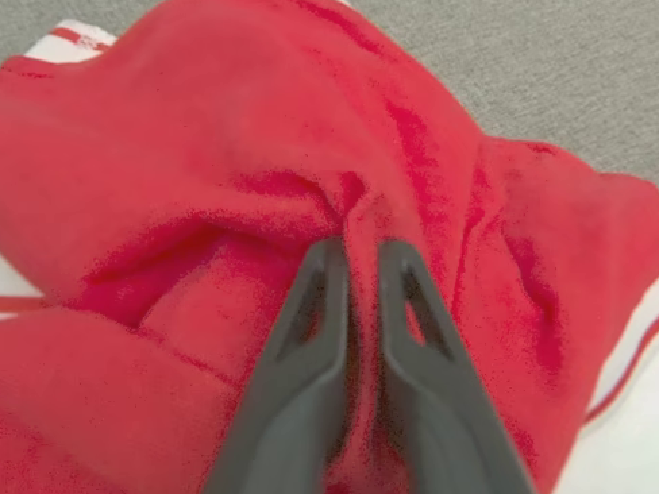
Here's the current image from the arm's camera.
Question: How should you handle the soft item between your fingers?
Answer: Keep a firm but gentle pinch on the fold and lift it slowly so it doesn't snag or slip.

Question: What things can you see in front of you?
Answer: I can see a crumpled red cloth, some white material with red stripes, a grey surface and my dark gripper fingers.

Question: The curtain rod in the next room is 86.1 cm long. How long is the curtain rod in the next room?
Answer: 86.1 cm

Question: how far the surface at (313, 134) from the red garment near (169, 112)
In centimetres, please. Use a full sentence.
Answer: Taking depth into account, the surface at (313, 134) and the red garment near (169, 112) are 3.5 cm apart.

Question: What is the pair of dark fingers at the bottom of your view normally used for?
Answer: They are normally used for gripping and holding things.

